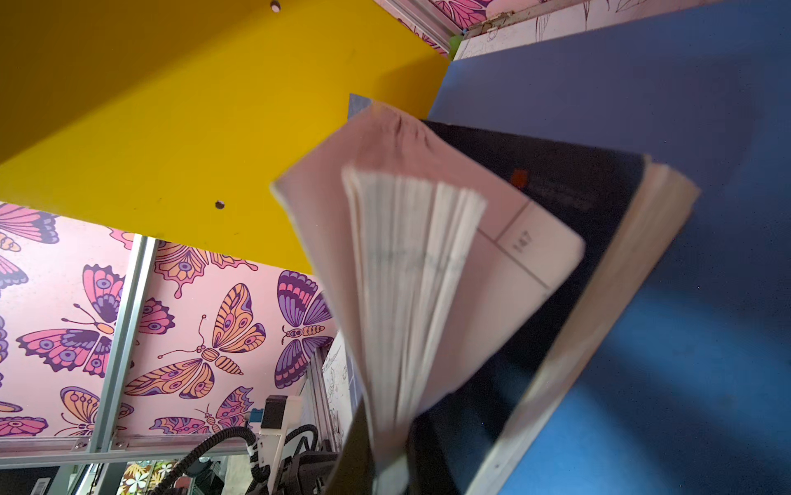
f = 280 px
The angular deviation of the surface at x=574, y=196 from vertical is 84°.
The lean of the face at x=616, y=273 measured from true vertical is 7°.
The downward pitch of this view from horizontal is 30°.
